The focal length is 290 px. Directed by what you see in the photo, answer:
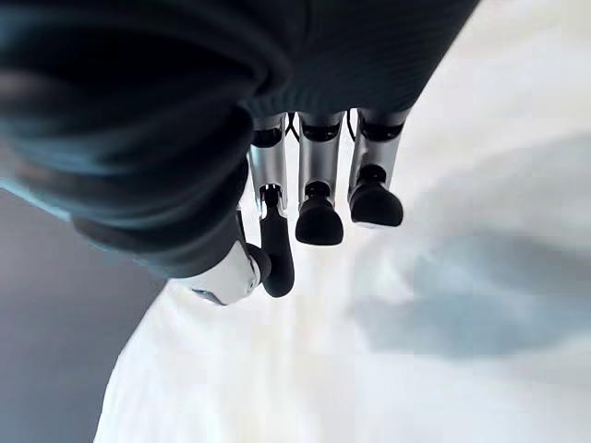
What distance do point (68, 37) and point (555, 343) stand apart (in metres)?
0.215

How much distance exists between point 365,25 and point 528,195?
175 millimetres

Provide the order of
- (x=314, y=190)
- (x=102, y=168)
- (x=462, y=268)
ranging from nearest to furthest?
(x=102, y=168), (x=314, y=190), (x=462, y=268)

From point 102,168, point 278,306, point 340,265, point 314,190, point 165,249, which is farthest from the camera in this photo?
point 278,306

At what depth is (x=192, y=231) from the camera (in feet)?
0.243

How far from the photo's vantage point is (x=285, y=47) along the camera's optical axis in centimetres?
5.8

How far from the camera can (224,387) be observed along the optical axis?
1.152ft

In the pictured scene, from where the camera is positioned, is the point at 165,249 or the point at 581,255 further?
the point at 581,255

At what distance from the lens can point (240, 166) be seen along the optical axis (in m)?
0.076

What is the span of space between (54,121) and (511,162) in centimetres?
23.5

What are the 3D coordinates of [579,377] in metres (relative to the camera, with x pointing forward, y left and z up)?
(0.134, -0.140, -0.067)

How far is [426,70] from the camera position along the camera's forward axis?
77mm

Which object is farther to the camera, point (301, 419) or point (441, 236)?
point (301, 419)

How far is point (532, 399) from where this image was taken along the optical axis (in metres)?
0.145

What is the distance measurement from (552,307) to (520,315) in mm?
15

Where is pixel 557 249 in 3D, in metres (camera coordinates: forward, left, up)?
(0.156, -0.148, -0.008)

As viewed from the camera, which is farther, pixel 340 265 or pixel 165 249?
pixel 340 265

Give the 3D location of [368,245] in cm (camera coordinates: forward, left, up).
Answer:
(25.7, -7.7, -0.8)

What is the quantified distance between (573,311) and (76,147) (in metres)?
0.210

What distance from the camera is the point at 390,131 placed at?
0.122 m

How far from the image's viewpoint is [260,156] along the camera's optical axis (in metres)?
0.138

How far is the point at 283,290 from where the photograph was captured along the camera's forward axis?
0.481ft

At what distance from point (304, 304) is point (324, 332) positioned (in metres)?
0.039
